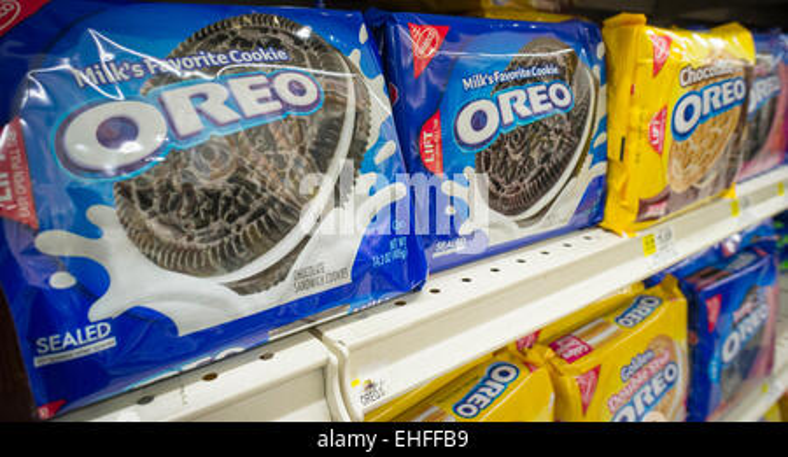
the oreo package @ (496,128) depth: 29.7 cm
